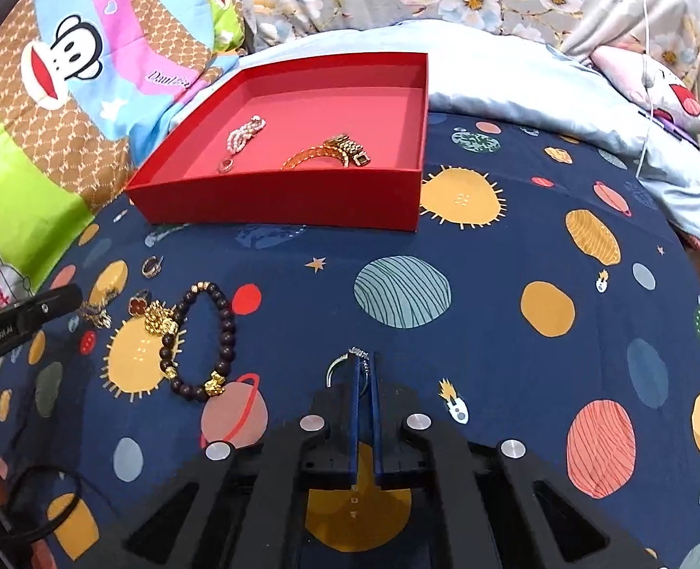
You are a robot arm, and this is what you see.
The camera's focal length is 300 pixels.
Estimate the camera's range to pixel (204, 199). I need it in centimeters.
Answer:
Approximately 19.2 centimeters
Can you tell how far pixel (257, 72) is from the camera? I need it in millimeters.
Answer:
Approximately 313 millimeters
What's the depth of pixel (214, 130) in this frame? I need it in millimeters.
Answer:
Approximately 297 millimeters
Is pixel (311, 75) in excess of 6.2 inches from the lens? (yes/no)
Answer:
Yes
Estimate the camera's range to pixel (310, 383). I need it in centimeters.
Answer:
Approximately 13.1 centimeters
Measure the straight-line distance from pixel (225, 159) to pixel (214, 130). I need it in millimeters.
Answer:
Approximately 71 millimeters
